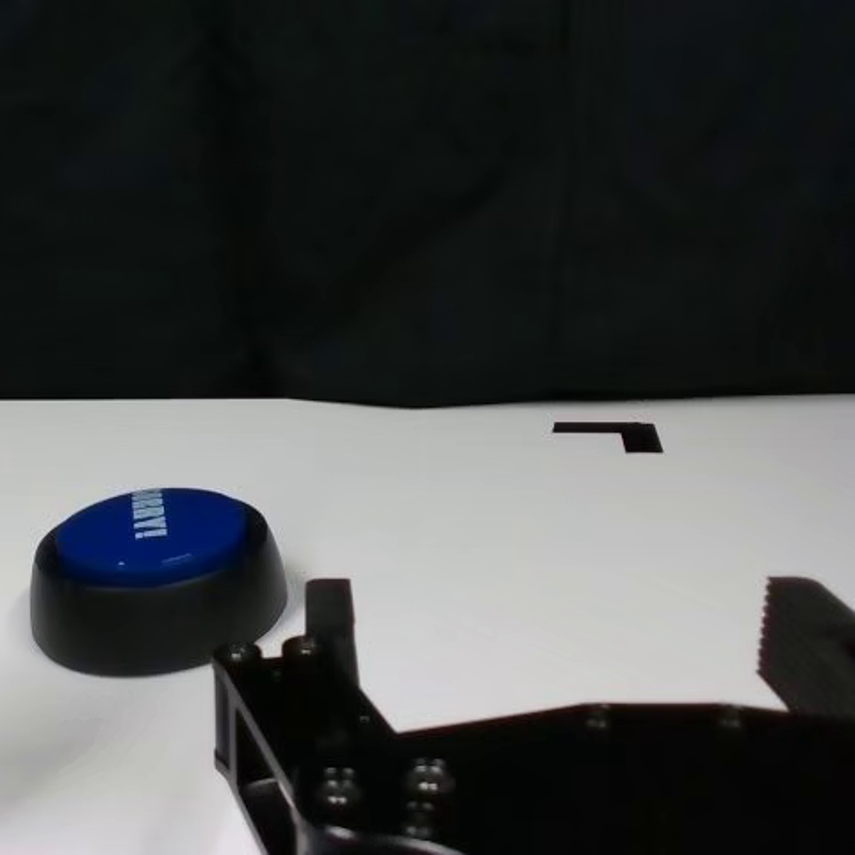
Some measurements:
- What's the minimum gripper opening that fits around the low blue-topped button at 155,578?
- 8.3 centimetres
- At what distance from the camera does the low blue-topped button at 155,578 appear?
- 33.6 centimetres
